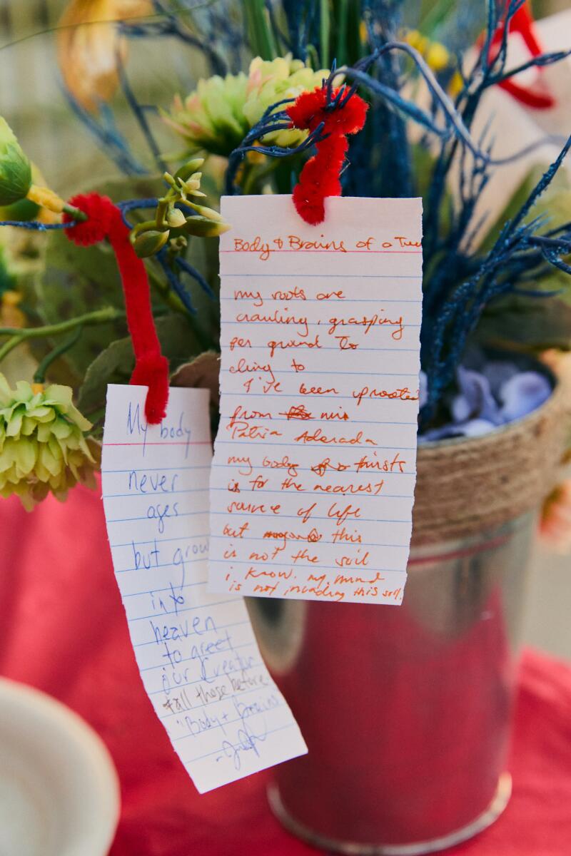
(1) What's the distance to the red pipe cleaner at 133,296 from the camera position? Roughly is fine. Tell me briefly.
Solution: Depth: 33 cm.
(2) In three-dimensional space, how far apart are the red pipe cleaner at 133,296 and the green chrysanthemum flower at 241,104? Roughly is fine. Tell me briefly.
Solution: It comes to 6 cm.
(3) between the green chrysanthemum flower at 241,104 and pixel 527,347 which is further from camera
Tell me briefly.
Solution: The farther one is pixel 527,347.
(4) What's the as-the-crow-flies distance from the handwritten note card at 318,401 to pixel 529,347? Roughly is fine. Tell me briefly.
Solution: About 14 cm.
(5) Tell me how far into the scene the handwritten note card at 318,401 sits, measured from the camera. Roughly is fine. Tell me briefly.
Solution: 33 cm.
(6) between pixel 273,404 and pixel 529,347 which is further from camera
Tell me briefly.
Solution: My answer is pixel 529,347.
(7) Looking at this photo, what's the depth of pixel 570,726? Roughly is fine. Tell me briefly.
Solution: Roughly 50 cm from the viewpoint.
